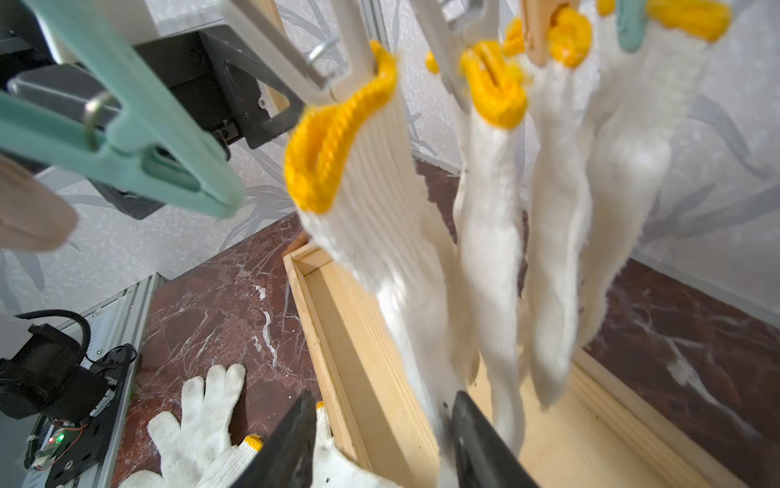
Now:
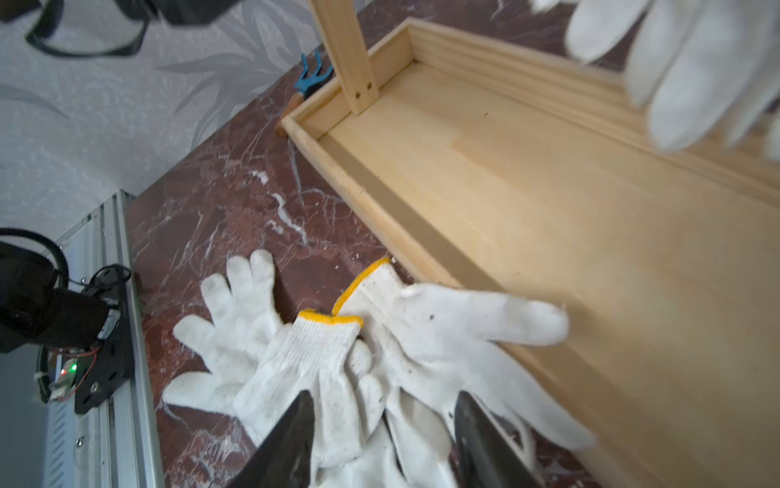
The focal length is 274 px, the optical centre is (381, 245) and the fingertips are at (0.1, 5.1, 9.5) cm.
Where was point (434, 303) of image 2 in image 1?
[332, 467]
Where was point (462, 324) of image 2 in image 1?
out of view
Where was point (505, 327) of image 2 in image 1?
out of view
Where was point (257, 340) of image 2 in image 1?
[206, 455]
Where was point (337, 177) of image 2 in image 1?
[303, 323]
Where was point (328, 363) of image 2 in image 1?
out of view
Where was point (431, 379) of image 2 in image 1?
out of view
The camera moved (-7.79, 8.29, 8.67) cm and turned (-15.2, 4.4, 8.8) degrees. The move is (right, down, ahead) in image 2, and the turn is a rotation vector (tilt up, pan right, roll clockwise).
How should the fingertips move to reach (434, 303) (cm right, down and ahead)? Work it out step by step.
In image 1: (332, 467)
Lens distortion: small
With the camera's turn undone = (332, 467) rotated by (15.2, -4.4, -8.8) degrees = (344, 373)
Parallax in x = 344 − 434 = -90 px
Pixels from centre = 344 − 381 = -37 px
Depth = (focal length × move right − pixels from centre × move ahead) / parallax = (274 × (-7.79) − (-37) × 8.67) / (-90) = (-2134.46 − (-320.79)) / (-90) = -1813.67 / (-90) = 20.2 cm
Right of the camera ≈ 3.9 cm
Down from the camera ≈ 3.9 cm
From the fingertips = (right, down, depth) − fingertips = (3.9, 3.9, 20.2) − (0.1, 5.1, 9.5) = (3.8, -1.2, 10.7) cm
Is that point where the fingertips would close? no
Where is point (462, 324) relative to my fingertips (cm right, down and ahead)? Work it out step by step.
In image 1: out of view, so can't triangulate
Depth by eye ≈ 18.0 cm
Right of the camera ≈ 5.3 cm
Down from the camera ≈ 4.8 cm
From the fingertips = (right, down, depth) − fingertips = (5.3, 4.8, 18.0) − (0.1, 5.1, 9.5) = (5.2, -0.3, 8.5) cm
Is that point where the fingertips would close? no
